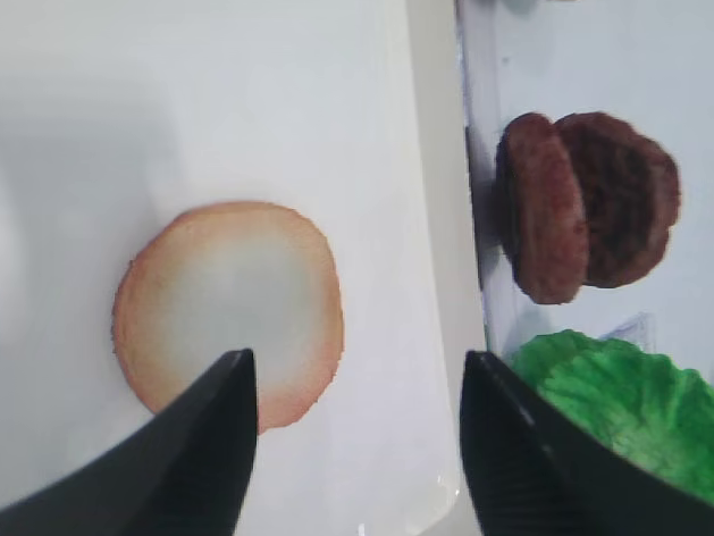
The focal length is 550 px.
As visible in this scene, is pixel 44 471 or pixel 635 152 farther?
pixel 635 152

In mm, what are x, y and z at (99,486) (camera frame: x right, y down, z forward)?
(-32, 27, 71)

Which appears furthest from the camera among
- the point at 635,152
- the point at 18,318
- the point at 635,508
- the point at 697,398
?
the point at 697,398

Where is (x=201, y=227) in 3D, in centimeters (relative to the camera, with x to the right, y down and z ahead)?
(-6.0, -1.6, 21.4)

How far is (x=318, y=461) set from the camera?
25.9 centimetres

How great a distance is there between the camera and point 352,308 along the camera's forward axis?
26.0cm

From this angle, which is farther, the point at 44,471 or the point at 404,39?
the point at 404,39

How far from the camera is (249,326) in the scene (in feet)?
0.751

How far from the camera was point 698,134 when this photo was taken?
0.425m

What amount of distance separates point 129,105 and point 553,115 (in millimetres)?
240

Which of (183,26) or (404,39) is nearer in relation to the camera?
(183,26)

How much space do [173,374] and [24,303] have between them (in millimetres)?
56

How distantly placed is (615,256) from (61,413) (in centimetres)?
24.3

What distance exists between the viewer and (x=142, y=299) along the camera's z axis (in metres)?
0.204

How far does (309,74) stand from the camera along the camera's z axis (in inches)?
9.26

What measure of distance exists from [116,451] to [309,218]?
0.170 metres

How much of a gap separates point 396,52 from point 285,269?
11.6cm

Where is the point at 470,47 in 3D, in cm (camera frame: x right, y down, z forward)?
(5.9, -11.5, 28.6)

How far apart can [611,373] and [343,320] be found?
145 millimetres

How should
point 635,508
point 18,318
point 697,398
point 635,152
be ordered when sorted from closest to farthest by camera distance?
point 635,508 → point 18,318 → point 635,152 → point 697,398

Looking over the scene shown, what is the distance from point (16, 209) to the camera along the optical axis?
183 mm

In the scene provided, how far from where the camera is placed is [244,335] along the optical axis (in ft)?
0.749

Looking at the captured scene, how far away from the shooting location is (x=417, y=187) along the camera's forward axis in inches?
10.69
